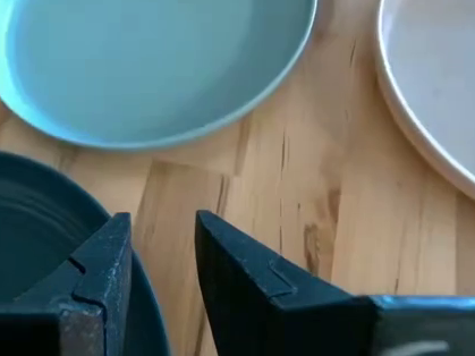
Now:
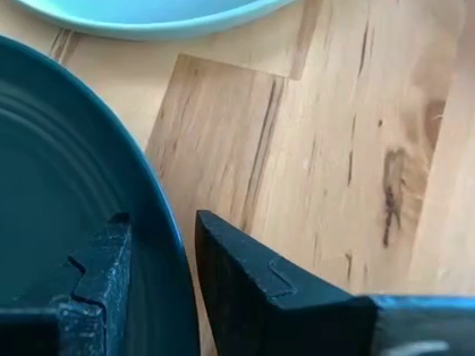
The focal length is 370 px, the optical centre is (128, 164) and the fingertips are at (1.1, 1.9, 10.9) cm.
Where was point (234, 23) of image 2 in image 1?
[192, 138]
